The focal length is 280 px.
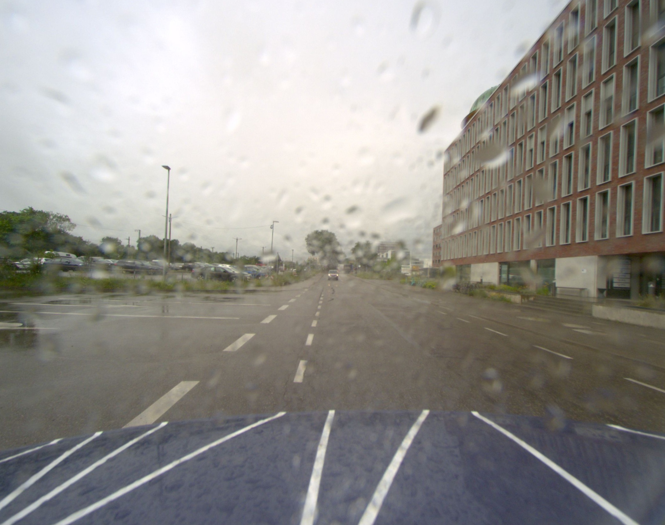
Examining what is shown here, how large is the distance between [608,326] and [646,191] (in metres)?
9.52

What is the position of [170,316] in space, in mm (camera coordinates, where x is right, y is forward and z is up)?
(-5638, 9648, -1894)

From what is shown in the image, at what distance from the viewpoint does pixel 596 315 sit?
11992 mm

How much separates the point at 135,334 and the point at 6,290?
1720cm

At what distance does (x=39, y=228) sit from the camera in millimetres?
17854

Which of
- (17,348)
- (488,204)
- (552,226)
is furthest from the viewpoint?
(488,204)

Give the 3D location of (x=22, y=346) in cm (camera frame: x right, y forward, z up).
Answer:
(-646, 575, -175)

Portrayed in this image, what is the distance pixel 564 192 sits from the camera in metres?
19.9

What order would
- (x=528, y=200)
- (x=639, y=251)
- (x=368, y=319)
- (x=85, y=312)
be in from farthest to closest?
(x=528, y=200), (x=639, y=251), (x=85, y=312), (x=368, y=319)

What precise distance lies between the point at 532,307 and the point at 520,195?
14502 mm

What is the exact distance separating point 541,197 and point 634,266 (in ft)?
26.3

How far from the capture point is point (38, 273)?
18628mm

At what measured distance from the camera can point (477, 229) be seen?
107ft

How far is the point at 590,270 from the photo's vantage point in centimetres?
1749

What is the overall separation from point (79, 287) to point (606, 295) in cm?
3227

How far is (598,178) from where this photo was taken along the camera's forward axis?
17221mm

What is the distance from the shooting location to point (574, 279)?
61.1 feet

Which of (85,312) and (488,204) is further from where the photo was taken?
(488,204)

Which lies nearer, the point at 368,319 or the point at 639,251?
the point at 368,319

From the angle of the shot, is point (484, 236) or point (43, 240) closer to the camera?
point (43, 240)

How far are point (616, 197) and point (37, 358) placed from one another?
24868 millimetres

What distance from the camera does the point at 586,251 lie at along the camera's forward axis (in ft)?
58.6

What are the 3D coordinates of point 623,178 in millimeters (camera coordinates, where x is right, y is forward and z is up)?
(16216, 15700, 4645)
